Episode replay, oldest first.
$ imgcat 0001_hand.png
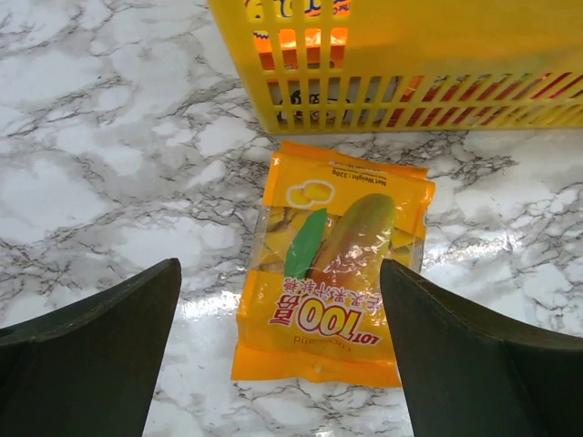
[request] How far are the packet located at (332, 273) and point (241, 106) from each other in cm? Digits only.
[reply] 21.1
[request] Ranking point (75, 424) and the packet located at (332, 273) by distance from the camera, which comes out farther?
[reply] packet located at (332, 273)
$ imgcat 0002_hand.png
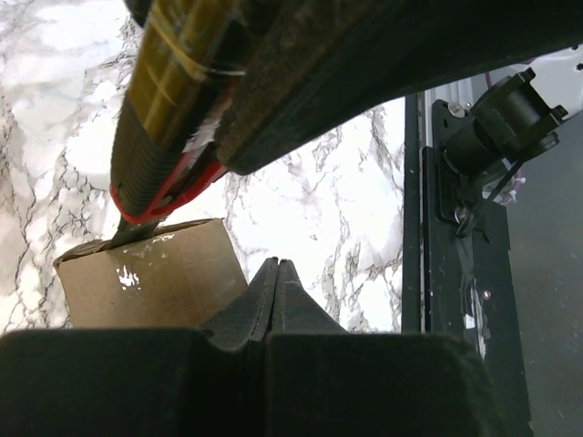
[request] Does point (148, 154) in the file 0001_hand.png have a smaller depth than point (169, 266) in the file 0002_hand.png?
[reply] Nope.
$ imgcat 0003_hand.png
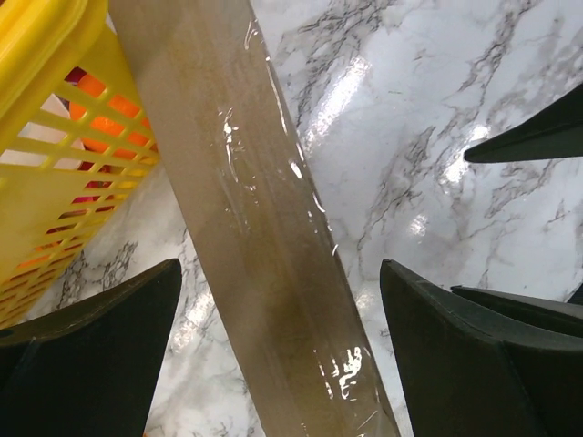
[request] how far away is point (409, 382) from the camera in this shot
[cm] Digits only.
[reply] 11.4
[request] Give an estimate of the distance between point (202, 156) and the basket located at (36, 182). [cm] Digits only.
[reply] 9.8
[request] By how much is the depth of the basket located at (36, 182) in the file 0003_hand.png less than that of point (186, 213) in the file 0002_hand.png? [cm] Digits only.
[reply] 14.9
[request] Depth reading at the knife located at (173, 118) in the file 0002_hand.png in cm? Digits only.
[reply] 5.9
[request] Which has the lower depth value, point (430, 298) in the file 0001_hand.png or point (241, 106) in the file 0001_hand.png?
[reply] point (430, 298) in the file 0001_hand.png
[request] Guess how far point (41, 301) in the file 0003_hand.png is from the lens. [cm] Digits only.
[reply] 36.2
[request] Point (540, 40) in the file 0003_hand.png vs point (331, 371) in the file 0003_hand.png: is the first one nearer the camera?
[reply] Nope.
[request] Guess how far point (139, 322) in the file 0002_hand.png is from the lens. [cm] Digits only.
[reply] 12.2
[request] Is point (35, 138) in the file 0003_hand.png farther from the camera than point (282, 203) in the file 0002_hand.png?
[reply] Nope.
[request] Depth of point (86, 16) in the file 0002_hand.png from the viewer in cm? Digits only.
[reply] 37.8
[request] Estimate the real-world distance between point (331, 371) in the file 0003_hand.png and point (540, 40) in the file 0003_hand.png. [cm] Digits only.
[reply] 35.5
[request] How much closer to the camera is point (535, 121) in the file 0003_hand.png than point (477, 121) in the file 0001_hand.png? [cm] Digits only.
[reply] 17.9
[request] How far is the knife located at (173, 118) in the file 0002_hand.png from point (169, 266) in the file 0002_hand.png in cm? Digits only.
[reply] 8.4
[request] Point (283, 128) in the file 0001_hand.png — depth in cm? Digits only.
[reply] 33.7
